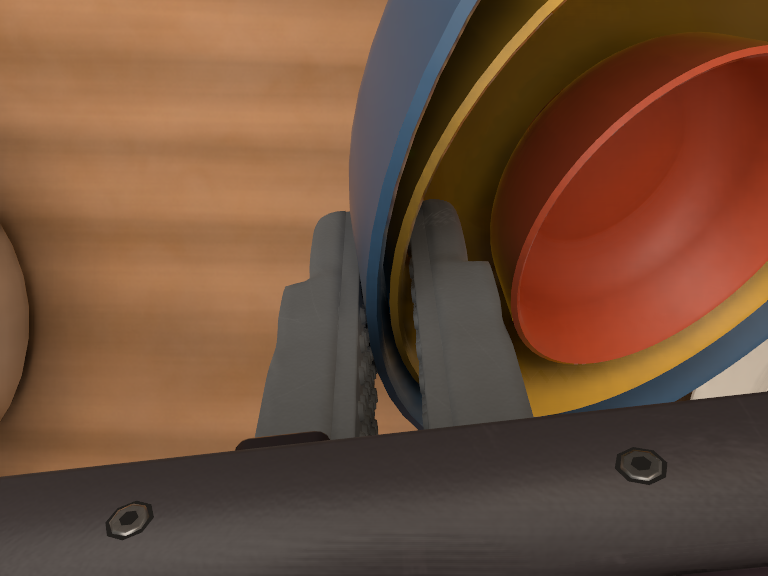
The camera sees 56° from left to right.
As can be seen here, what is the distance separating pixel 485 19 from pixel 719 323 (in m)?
0.123

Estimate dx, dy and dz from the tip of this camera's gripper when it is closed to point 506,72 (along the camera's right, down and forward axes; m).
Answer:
(0.025, -0.037, -0.005)

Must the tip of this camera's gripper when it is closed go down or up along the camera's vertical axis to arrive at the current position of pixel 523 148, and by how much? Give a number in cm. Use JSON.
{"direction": "up", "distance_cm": 2.0}

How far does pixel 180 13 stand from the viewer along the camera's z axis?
36.5 centimetres

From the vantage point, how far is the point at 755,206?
188mm

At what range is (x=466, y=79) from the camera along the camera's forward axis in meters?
0.112

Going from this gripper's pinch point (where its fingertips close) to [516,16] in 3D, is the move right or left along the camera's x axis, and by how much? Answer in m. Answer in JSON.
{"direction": "right", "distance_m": 0.019}

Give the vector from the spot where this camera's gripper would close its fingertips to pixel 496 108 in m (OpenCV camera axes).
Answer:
(0.024, -0.031, 0.000)

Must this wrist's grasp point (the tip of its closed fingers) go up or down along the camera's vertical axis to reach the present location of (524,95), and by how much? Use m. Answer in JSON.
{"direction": "up", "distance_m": 0.034}

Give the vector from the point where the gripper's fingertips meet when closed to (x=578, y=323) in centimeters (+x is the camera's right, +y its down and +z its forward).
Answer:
(5.0, 1.9, 2.8)

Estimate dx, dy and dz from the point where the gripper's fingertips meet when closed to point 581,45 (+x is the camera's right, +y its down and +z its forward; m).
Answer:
(0.043, -0.044, -0.002)

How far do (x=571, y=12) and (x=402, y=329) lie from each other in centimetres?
7.7

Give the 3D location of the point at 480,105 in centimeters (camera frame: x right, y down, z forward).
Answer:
(2.1, -4.1, 16.1)

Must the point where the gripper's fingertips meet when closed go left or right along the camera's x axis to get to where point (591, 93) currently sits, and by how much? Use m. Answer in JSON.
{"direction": "right", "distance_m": 0.039}

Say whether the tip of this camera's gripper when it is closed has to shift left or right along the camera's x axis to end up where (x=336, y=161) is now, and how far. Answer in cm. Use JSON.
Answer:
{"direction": "left", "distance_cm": 2.6}

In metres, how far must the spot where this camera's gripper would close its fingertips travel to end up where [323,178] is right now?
0.221

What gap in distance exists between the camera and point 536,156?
14.7cm

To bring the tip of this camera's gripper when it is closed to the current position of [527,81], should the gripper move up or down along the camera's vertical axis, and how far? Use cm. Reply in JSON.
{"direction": "up", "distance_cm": 3.6}

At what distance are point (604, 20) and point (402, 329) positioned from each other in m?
0.083

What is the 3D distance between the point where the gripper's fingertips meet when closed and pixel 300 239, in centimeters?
22.3
